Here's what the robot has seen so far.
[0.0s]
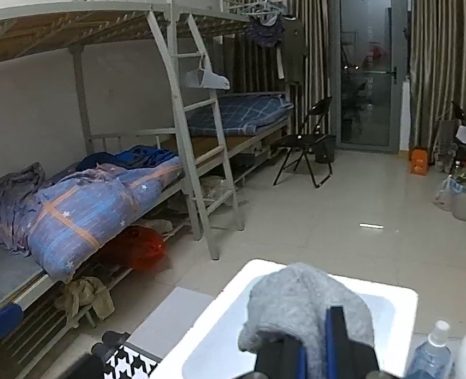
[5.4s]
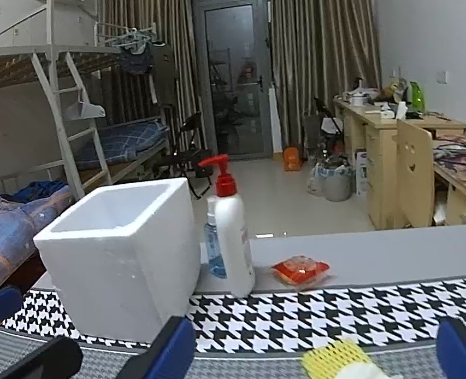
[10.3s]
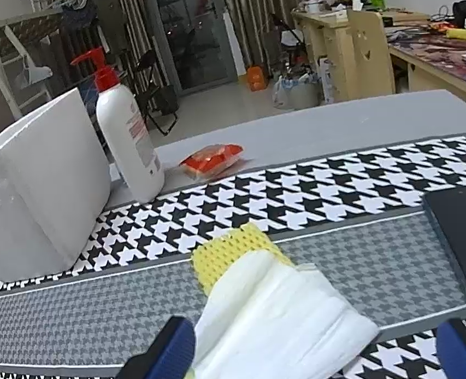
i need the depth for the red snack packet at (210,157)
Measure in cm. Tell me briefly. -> About 40 cm from the camera.
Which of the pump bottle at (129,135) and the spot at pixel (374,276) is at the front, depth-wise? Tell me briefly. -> the spot at pixel (374,276)
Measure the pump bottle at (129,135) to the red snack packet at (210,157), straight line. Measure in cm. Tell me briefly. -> Around 10 cm.
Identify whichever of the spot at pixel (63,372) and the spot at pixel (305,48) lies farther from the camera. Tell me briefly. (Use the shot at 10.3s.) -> The spot at pixel (305,48), I'd say.
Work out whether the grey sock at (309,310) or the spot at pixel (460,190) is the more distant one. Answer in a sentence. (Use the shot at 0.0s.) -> The spot at pixel (460,190) lies farther out.
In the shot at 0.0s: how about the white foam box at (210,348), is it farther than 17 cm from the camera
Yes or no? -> yes
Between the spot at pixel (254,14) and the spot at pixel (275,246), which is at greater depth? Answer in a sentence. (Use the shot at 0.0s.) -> The spot at pixel (254,14), it's more distant.
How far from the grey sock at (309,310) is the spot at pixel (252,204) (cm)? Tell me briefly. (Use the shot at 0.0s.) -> 259 cm
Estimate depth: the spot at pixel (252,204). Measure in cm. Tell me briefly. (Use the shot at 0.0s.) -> Looks like 269 cm.
